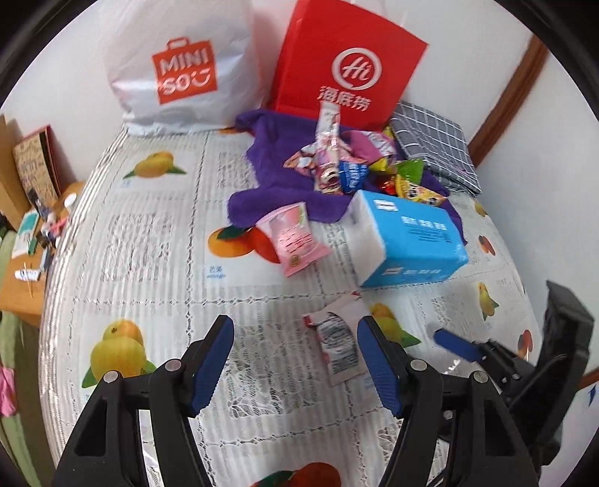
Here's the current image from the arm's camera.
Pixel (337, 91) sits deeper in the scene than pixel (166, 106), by 69 mm.
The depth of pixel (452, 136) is 475 mm.
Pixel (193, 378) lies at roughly 67 mm from the camera.
